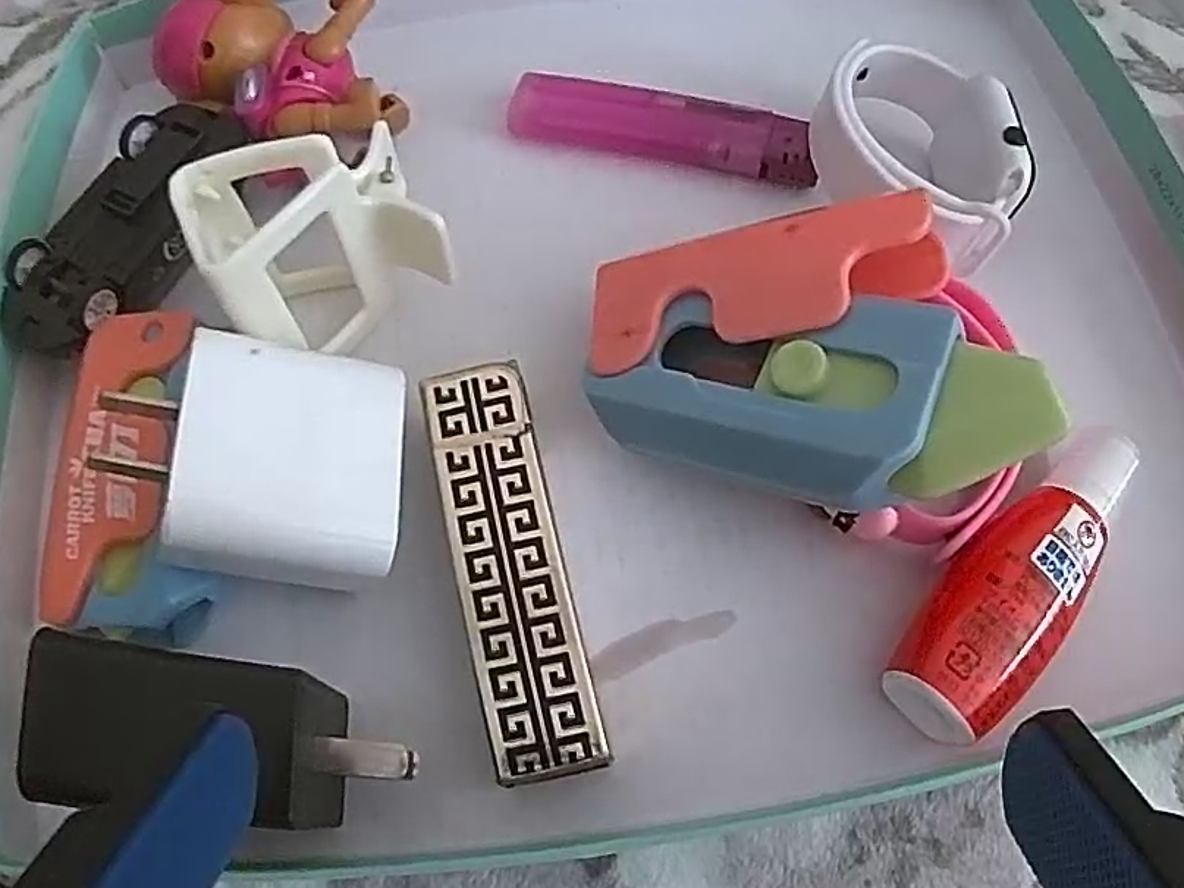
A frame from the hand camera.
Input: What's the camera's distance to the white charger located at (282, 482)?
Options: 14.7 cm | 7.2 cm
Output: 14.7 cm
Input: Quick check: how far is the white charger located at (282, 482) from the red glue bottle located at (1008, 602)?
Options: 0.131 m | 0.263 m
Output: 0.131 m
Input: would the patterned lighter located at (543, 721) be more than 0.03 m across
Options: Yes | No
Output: No
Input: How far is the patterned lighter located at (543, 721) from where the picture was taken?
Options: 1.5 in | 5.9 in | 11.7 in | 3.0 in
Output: 5.9 in
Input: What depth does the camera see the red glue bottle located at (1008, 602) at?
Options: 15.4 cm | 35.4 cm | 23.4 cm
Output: 15.4 cm
